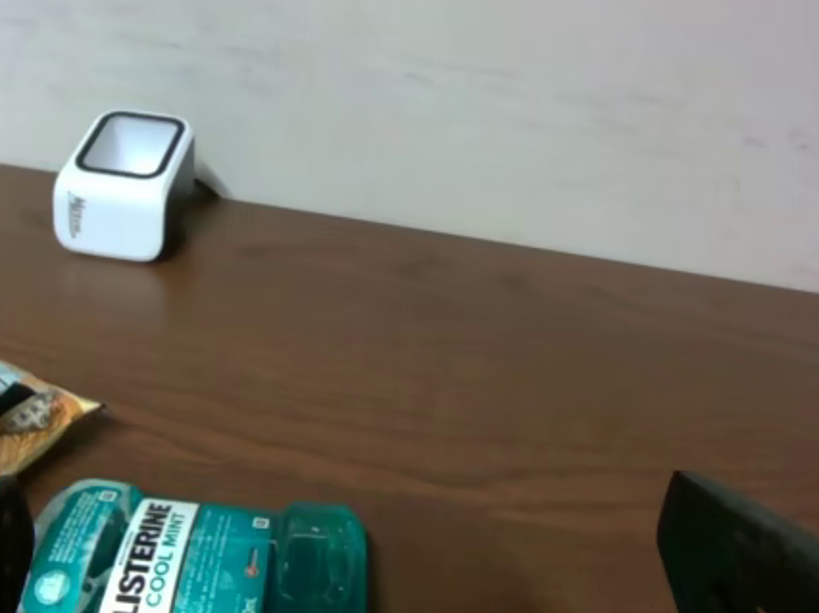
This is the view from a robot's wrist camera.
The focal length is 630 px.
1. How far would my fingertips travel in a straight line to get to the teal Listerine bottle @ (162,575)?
154mm.
